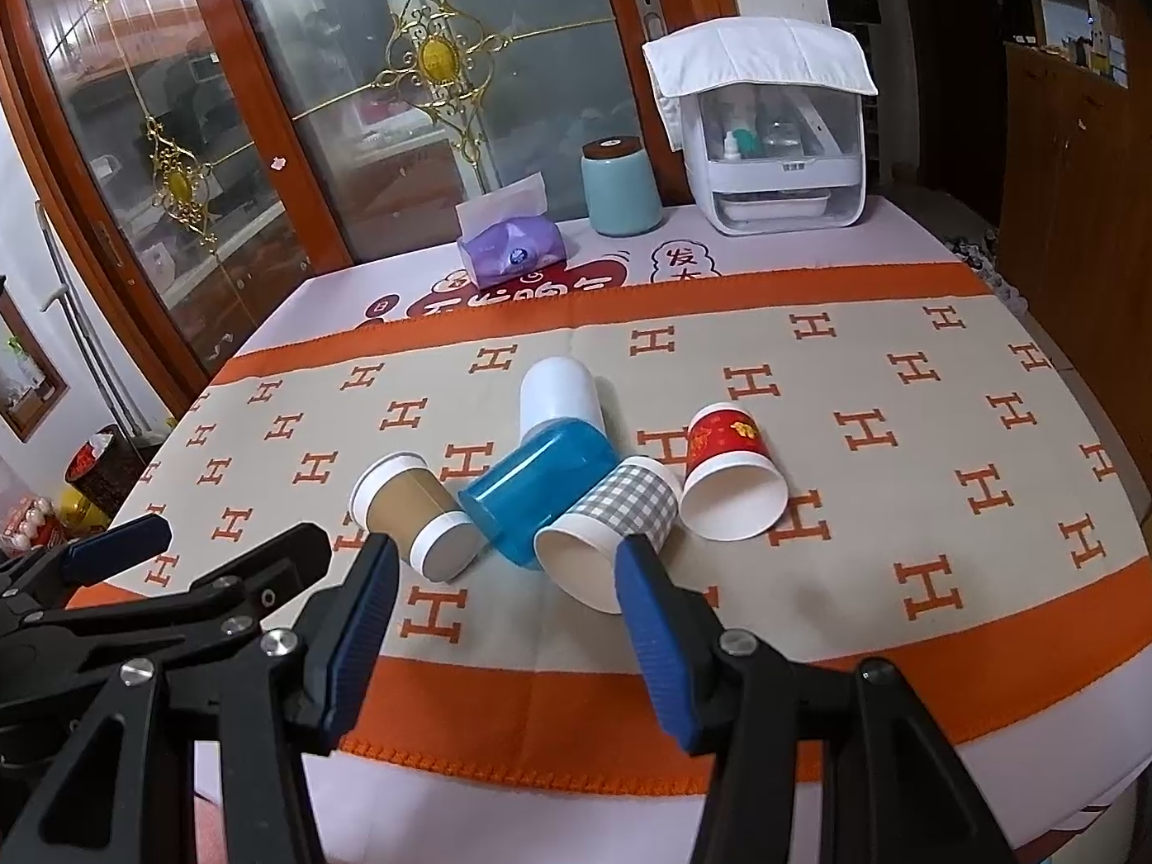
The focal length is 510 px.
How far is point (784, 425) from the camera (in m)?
0.373
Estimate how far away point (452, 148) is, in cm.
80.3
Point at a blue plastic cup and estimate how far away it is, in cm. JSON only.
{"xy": [547, 472], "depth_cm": 34.1}
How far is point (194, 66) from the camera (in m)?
0.835
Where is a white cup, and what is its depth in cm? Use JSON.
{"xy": [557, 390], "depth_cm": 40.2}
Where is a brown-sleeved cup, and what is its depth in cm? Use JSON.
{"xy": [396, 498], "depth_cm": 35.4}
